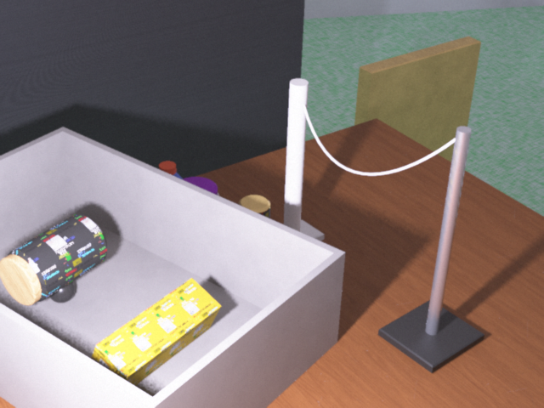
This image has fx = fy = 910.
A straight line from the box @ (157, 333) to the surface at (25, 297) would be 0.22 m long.
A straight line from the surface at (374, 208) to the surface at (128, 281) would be 0.50 m long.
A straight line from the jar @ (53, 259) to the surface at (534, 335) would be 0.76 m long.
